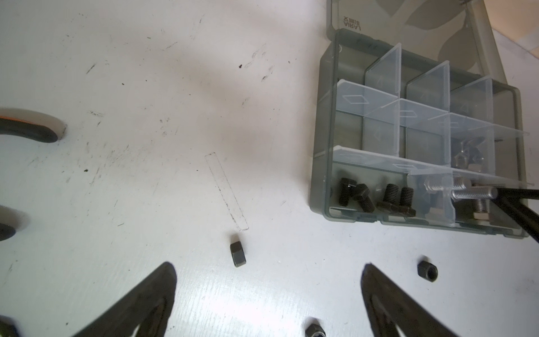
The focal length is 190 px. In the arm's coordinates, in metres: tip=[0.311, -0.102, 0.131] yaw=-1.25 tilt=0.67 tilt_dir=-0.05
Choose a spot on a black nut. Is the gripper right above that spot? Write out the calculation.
Black nut: at (238, 254)
Where the gripper would land: (239, 232)
Offset right in the image ≈ -0.003 m
Offset up in the image ≈ -0.018 m
Image right, in the arm's axes = (cos(yaw), sin(yaw)) = (cos(-1.25), sin(-1.25)) = (0.315, -0.949)
Image up, in the arm's axes = (-sin(yaw), cos(yaw)) = (0.949, 0.315)
Move = offset right · image right + offset up · image up = -0.003 · (0.315, -0.949) + (-0.018) · (0.949, 0.315) = (-0.018, -0.003) m
Goal = tip + move = (0.311, -0.102) + (-0.018, -0.003) = (0.293, -0.105) m
Distance to move = √((-0.018)² + (-0.003)²) = 0.018 m
Lined up (within 0.02 m)? 0.018 < 0.02, so yes
